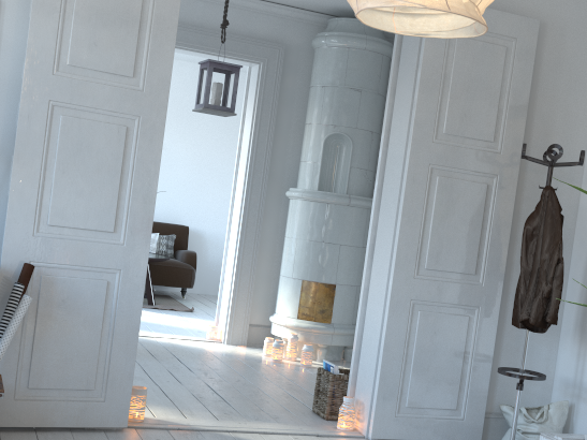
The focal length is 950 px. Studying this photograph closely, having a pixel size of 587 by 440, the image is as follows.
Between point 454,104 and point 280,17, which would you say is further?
point 280,17

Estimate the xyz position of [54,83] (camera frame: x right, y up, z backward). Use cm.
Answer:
(-105, 60, -427)

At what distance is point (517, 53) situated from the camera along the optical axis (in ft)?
16.7

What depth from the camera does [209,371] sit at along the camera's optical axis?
6.45m

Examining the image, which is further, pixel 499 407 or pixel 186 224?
pixel 186 224

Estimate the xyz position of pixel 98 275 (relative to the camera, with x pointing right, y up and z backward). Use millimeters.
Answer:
(-899, -256, -4425)

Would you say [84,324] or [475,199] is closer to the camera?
[84,324]

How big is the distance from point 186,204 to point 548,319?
24.7 feet

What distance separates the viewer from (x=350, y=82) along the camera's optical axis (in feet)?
24.7

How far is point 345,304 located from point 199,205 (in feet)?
15.3

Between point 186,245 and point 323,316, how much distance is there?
14.2 ft

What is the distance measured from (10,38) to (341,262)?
3736 millimetres

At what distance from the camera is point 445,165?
16.4ft

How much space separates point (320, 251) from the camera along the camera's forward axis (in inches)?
295

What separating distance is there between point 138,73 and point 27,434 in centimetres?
171

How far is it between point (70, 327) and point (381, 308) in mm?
1626

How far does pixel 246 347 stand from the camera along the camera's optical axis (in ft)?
25.7

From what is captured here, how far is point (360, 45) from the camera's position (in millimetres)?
7511

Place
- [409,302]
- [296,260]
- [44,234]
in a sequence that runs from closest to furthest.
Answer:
1. [44,234]
2. [409,302]
3. [296,260]

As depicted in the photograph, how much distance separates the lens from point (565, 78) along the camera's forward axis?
5.30 meters

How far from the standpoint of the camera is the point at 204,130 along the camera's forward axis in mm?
11813

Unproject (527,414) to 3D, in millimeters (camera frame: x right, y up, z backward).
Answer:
(1276, -1062, -5104)

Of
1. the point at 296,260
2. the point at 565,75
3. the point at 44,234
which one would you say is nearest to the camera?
the point at 44,234
